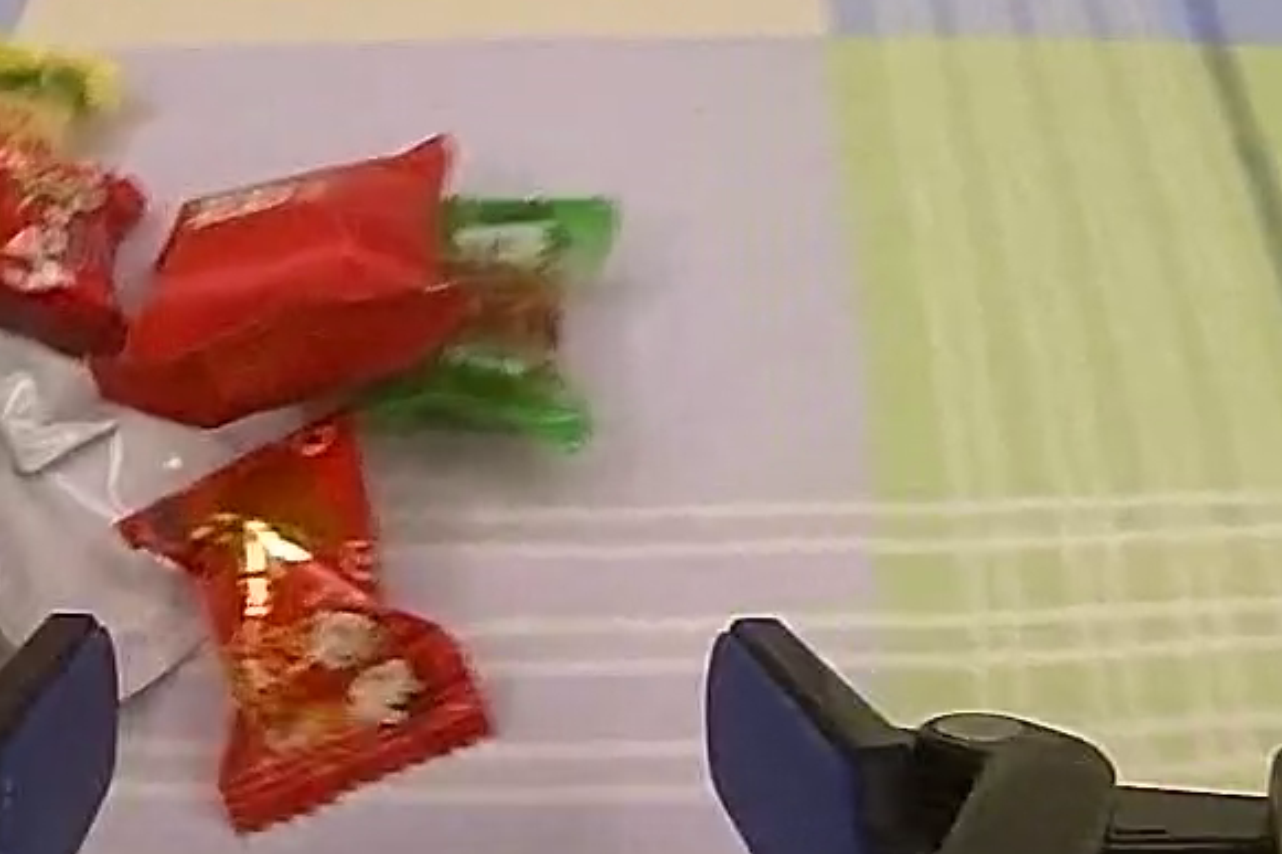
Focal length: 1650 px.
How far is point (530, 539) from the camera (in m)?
0.216
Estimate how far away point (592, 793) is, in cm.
19.0
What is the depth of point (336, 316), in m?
0.202
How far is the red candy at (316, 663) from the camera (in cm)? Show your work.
True span ≈ 4.2 cm
Opposite edges: (234, 471), (368, 785)
Apparent span = √((368 - 234)² + (785 - 471)²) = 341 px
Distance from the camera = focal length × true span / apparent span = 1650 × 4.2 / 341 = 20.3 cm
